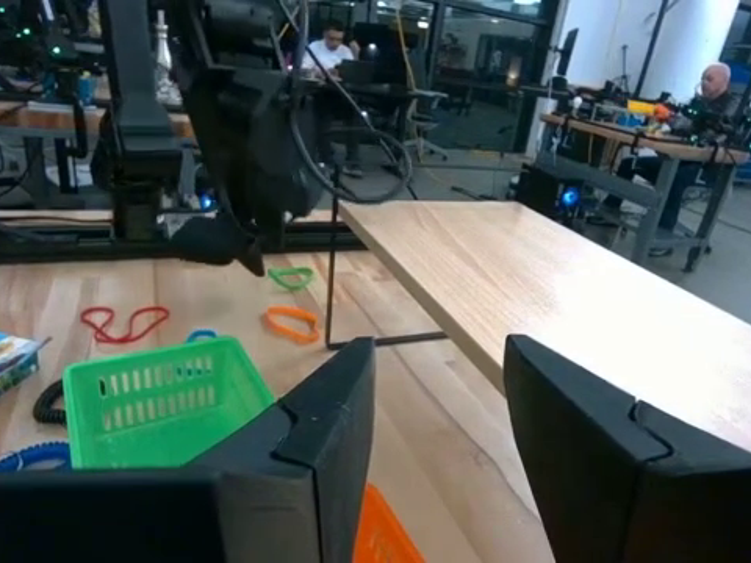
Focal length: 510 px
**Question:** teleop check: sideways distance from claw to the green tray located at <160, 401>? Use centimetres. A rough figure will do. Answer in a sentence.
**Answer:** To line the gripper up with the green tray located at <160, 401>, it needs to move 18 centimetres left.

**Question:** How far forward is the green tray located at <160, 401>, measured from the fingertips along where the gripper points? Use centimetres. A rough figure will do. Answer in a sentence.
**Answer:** The fingertips would draw even with the green tray located at <160, 401> after a forward move of 21 centimetres.

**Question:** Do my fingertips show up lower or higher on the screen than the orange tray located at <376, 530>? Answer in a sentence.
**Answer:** In the picture, the fingertips appear higher than the orange tray located at <376, 530>.

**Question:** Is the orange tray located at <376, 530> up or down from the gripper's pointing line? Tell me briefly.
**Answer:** Move the gripper down.

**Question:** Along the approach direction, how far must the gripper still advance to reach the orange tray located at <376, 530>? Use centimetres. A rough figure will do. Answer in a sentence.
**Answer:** Along the tool axis, the orange tray located at <376, 530> sits beyond the tool tip by 10 centimetres.

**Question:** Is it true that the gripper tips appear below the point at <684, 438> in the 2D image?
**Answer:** No.

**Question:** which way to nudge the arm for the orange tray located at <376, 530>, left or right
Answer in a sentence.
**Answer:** The lateral correction needed for the orange tray located at <376, 530> is to the left.

